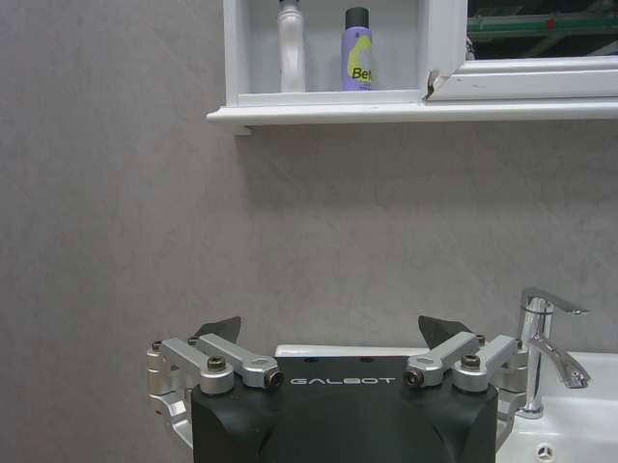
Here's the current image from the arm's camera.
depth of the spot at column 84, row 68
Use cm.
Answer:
64.1
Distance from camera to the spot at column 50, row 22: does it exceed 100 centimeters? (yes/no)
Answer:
no
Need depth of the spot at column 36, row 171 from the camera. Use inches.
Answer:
26.4
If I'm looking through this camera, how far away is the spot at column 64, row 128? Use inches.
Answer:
25.9
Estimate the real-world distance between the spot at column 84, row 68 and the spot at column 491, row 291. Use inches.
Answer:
30.9
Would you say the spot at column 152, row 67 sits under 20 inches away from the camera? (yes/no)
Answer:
no
